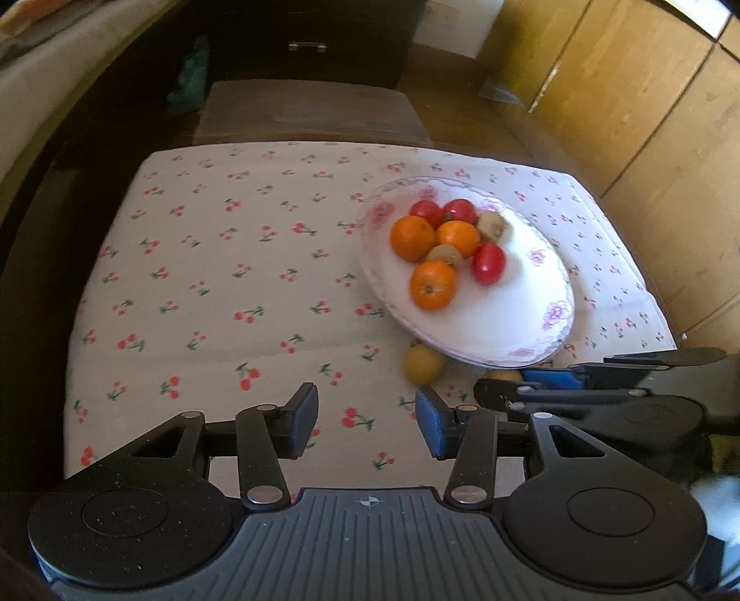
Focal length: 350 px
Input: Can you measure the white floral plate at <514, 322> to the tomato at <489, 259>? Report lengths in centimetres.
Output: In the real scene, the white floral plate at <514, 322> and the tomato at <489, 259> are separated by 5.4 cm, point to point.
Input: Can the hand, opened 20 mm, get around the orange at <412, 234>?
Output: no
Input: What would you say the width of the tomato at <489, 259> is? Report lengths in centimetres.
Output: Side to side, the width of the tomato at <489, 259> is about 2.8 cm.
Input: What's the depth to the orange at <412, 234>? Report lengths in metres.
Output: Relative to the camera, the orange at <412, 234> sits at a depth of 0.245 m.
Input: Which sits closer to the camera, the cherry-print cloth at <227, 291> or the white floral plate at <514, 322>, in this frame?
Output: Measured from the camera, the closer of the cherry-print cloth at <227, 291> and the white floral plate at <514, 322> is the cherry-print cloth.
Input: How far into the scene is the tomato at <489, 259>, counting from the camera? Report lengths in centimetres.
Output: The z-distance from the camera to the tomato at <489, 259> is 25.8 cm.
